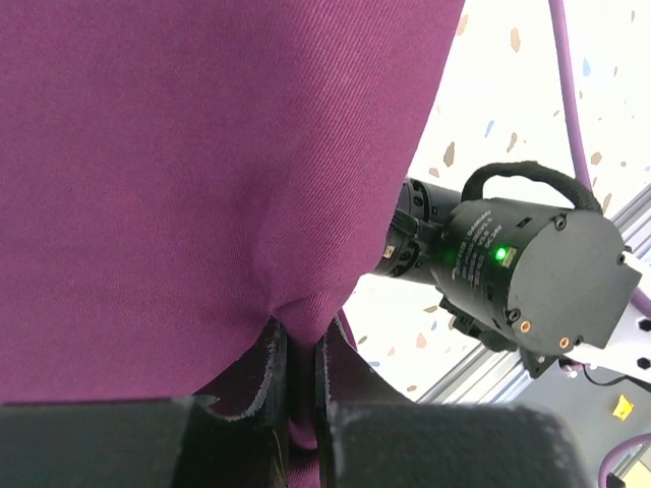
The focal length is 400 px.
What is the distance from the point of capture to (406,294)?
1.126ft

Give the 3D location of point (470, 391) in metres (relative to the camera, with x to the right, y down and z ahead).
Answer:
(0.153, 0.160, 0.436)

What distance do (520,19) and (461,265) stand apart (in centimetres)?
25.5

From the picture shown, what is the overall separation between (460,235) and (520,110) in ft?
0.757

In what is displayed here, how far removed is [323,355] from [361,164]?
48 mm

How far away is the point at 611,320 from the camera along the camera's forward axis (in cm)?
15.3

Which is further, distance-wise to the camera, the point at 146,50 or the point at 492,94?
the point at 492,94

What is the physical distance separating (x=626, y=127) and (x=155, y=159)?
19.43 inches

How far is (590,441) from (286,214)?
2.504 ft

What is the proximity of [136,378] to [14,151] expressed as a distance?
0.308 ft

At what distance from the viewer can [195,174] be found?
0.135 metres

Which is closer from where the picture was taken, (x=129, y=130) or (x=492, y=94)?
(x=129, y=130)

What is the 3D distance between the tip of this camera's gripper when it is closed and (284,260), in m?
0.045

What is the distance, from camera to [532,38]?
0.323 m

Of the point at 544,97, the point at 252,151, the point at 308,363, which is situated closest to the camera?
the point at 308,363

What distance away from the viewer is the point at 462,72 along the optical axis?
30.0 cm

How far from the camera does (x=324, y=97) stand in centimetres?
9.6

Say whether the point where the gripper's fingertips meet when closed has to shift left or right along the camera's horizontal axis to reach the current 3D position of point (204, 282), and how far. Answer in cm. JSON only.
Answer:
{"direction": "left", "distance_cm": 3.8}

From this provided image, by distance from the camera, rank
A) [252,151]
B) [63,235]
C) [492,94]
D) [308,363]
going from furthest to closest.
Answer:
[492,94] > [63,235] > [252,151] > [308,363]

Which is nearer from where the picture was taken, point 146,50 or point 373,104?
point 373,104

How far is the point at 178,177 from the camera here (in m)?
0.136

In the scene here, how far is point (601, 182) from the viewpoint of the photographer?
1.442 ft

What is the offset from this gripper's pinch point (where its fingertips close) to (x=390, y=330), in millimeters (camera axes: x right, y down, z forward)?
(59, 49, 199)

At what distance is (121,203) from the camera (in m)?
0.141

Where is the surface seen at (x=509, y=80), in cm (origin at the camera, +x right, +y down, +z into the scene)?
(14.6, -13.8, 32.5)

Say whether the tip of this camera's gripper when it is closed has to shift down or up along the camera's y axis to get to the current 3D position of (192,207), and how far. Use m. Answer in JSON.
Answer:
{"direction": "up", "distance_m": 0.038}

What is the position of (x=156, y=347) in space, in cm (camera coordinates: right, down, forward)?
(-6.7, 3.8, 15.1)
